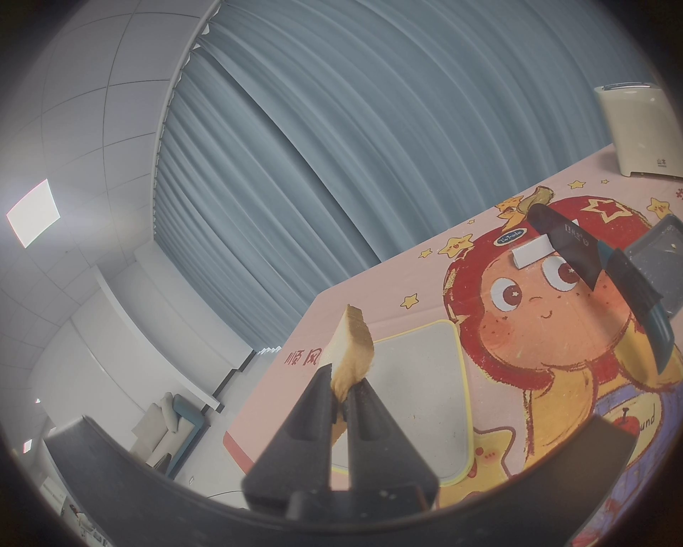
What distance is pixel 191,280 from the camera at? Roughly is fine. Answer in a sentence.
It's 2.5m away.
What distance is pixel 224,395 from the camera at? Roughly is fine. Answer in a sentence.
It's 2.5m away.
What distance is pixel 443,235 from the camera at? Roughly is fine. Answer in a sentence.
It's 0.4m away.
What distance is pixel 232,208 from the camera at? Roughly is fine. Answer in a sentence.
It's 1.3m away.
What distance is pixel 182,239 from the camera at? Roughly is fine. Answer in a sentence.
It's 1.9m away.
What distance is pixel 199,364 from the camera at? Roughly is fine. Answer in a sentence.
It's 2.5m away.
